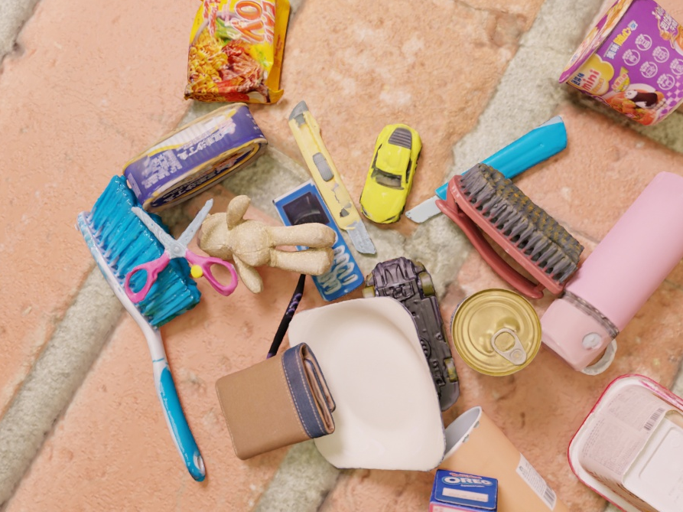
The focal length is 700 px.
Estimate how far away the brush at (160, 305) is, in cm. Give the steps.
Edges: (83, 210), (205, 477)
True span parallel to the image plane ≈ 30.5 cm
Span in the image = sqrt((205 - 83)^2 + (477 - 210)^2) = 294 px
Distance = focal length * true span / span in the image = 700 * 30.5 / 294 = 72.6 cm
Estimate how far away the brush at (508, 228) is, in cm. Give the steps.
Edges: (450, 180), (567, 283)
True span parallel to the image plane ≈ 15.1 cm
Span in the image = sqrt((567 - 450)^2 + (283 - 180)^2) = 156 px
Distance = focal length * true span / span in the image = 700 * 15.1 / 156 = 67.8 cm
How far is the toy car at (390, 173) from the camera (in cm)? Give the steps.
Edges: (404, 124), (376, 223)
True span parallel to the image plane ≈ 10.6 cm
Span in the image = sqrt((404 - 376)^2 + (223 - 124)^2) = 103 px
Distance = focal length * true span / span in the image = 700 * 10.6 / 103 = 72.0 cm
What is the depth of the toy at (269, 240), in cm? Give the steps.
Edges: (201, 225), (327, 272)
True span parallel to the image plane ≈ 13.4 cm
Span in the image = sqrt((327 - 201)^2 + (272 - 225)^2) = 134 px
Distance = focal length * true span / span in the image = 700 * 13.4 / 134 = 70.0 cm
